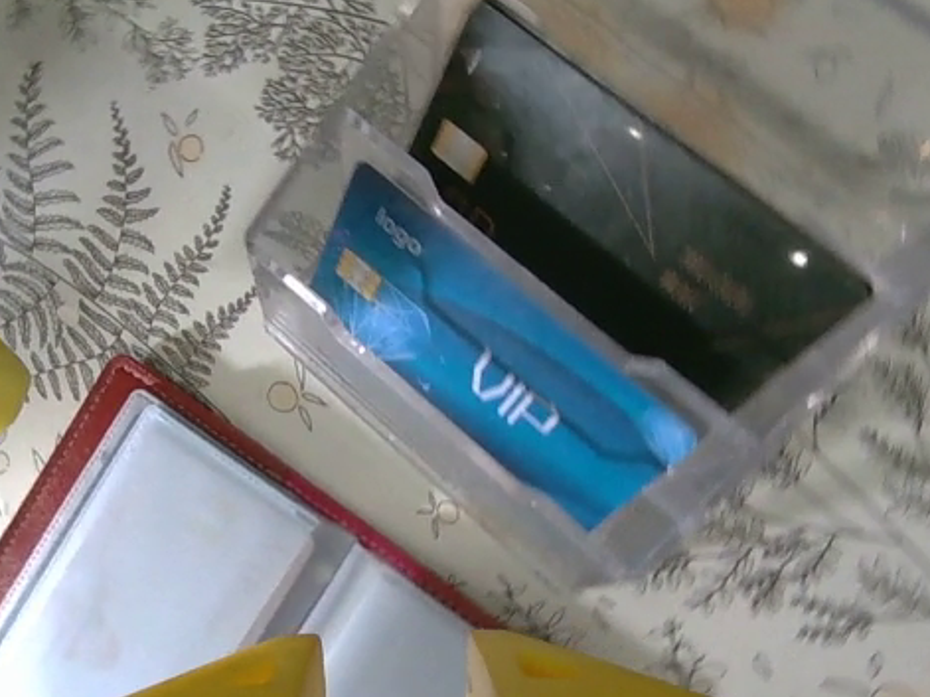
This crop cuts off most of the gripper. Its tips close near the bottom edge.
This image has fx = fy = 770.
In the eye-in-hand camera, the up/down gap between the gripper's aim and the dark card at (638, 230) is 4 centimetres up.
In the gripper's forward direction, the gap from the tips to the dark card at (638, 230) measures 7 centimetres.
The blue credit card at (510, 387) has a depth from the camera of 16 centimetres.
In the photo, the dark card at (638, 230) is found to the right of the gripper.
